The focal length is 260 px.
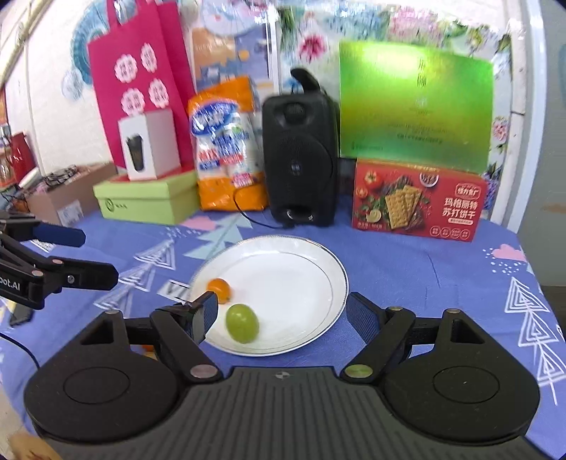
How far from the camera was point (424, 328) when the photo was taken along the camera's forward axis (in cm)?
7.9

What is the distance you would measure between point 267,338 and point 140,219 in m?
0.417

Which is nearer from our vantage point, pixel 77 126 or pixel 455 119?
pixel 455 119

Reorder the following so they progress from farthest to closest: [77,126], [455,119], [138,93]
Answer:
[77,126]
[138,93]
[455,119]

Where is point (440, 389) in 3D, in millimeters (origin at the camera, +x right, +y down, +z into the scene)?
(36, 36, 44)

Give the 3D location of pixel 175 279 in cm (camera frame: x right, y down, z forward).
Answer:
(-16.2, 7.5, 36.9)

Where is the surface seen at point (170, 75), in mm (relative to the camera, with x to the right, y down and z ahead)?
(-234, -319, 443)

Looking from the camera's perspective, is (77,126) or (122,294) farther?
(77,126)

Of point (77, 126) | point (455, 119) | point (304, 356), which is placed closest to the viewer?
point (304, 356)

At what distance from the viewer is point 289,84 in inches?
18.04

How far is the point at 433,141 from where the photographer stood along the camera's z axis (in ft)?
1.204

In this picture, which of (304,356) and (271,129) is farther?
(271,129)

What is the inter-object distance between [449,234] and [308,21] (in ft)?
1.500

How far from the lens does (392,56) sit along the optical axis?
327mm

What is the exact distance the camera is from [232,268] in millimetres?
375

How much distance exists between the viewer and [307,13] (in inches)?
14.47

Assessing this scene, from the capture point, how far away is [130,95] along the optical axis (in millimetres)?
513

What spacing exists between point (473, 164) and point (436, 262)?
0.189 meters

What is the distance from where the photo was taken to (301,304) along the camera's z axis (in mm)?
314

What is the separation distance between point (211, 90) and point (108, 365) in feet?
1.849

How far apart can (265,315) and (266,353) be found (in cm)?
6.8

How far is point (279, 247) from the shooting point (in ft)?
1.283

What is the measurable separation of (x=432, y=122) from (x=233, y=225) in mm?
397
